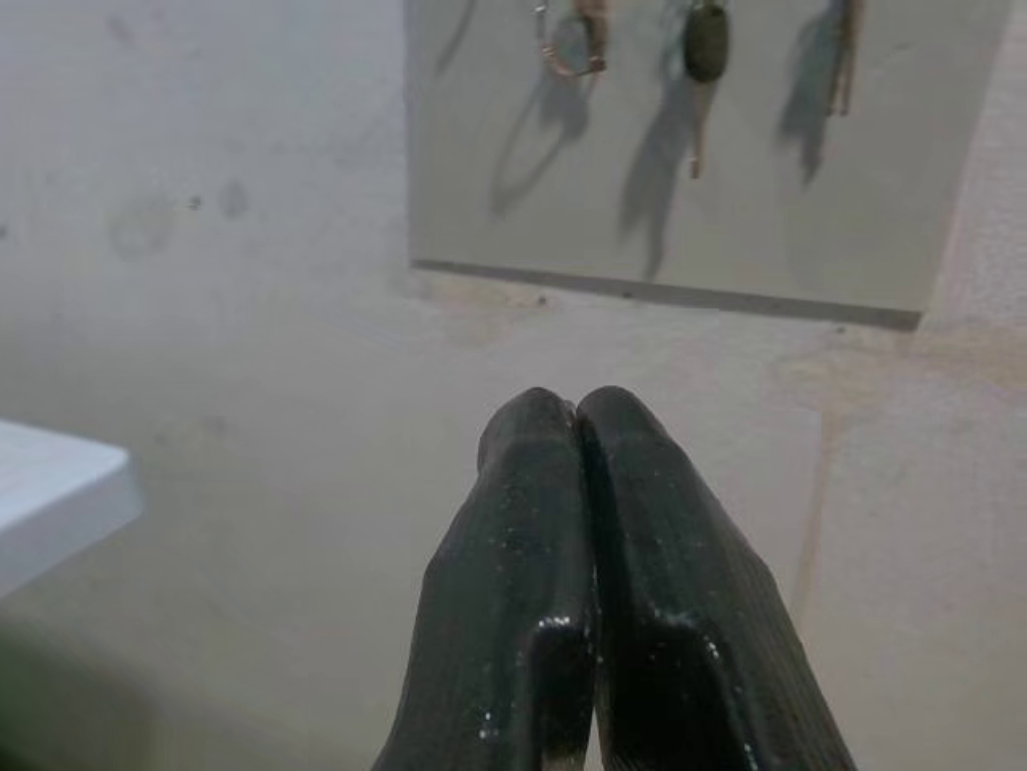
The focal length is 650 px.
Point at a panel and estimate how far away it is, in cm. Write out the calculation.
Location: (706, 179)
Opposite edges: (408, 165), (963, 165)
Apparent span = 963 - 408 = 555 px
Real span ≈ 29.3 cm
Depth = focal length · real span / apparent span = 650 · 29.3 / 555 = 34.3 cm
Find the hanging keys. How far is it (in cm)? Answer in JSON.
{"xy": [700, 47], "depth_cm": 30.4}
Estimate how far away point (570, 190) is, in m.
0.37
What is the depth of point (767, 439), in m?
0.38
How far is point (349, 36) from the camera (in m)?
0.39
